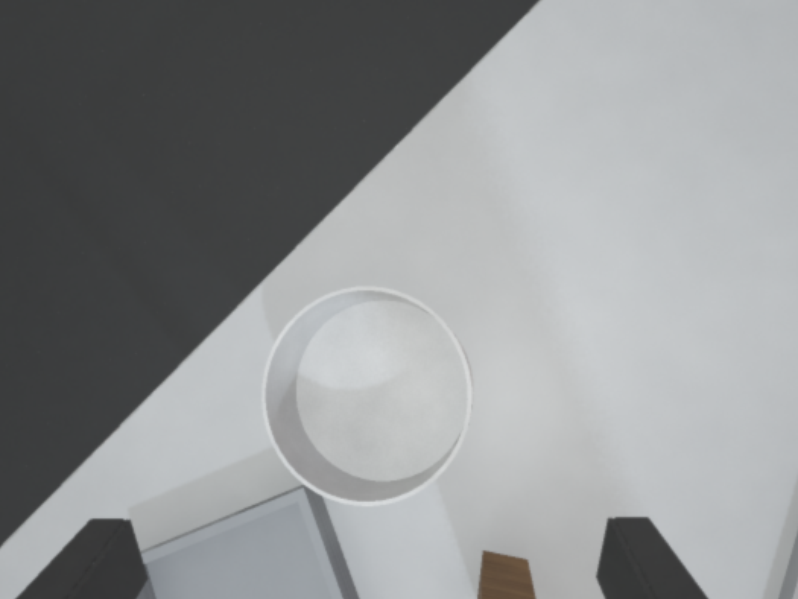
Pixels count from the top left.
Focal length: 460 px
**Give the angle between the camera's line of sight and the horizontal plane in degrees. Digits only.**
77

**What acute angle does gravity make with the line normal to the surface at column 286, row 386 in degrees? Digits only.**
90

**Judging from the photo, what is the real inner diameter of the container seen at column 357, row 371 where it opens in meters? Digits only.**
0.084

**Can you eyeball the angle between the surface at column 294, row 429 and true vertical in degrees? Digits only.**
1

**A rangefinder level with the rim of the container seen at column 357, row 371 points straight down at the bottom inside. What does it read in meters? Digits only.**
0.031

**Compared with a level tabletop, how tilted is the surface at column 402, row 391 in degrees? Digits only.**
0

